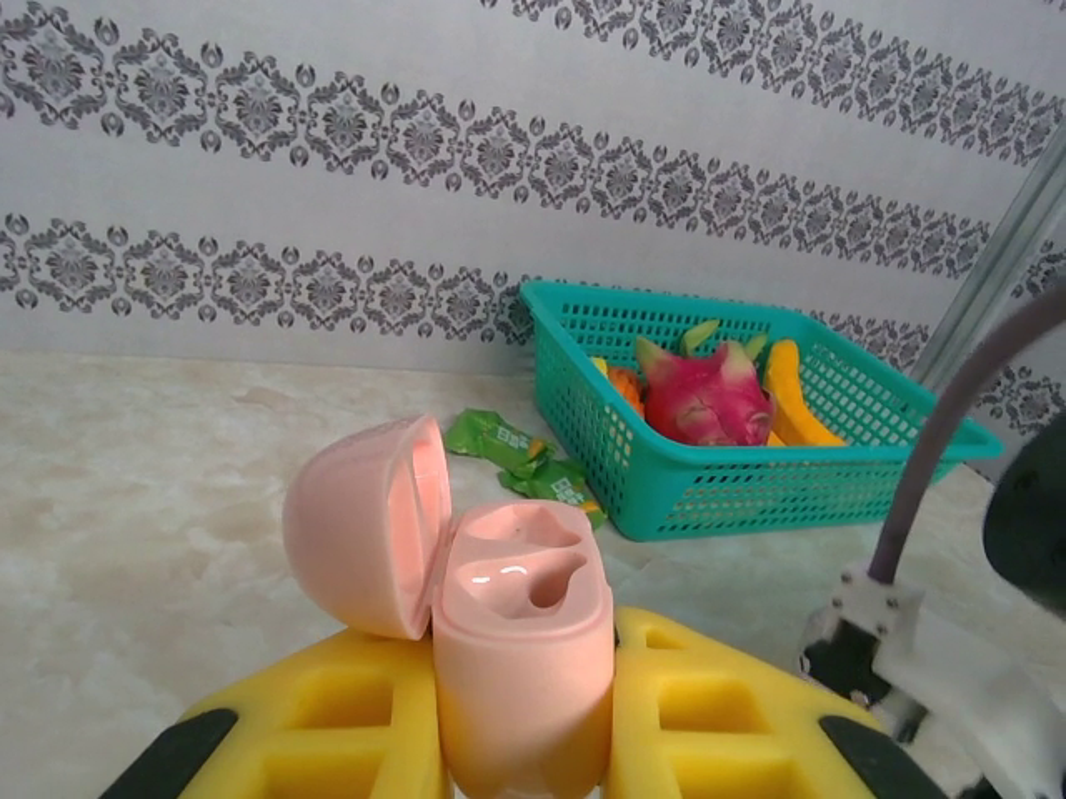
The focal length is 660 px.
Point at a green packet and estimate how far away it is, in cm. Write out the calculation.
Position in the image: (478, 433)
Edges: (453, 425), (547, 460)
Span in the image = √((547 − 453)² + (460 − 425)²) = 100 px
Real span ≈ 7.9 cm
Depth = focal length × real span / span in the image = 660 × 7.9 / 100 = 52.1 cm
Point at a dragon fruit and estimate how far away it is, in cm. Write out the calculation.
Position in the image: (705, 400)
Edges: (648, 391), (768, 395)
Span in the image = √((768 − 648)² + (395 − 391)²) = 120 px
Real span ≈ 9.4 cm
Depth = focal length × real span / span in the image = 660 × 9.4 / 120 = 51.7 cm
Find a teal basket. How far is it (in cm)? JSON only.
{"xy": [660, 486], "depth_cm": 42.3}
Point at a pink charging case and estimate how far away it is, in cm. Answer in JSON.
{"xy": [508, 581], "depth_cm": 7.5}
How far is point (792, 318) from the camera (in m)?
0.697
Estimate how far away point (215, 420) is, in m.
0.476
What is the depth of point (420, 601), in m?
0.073
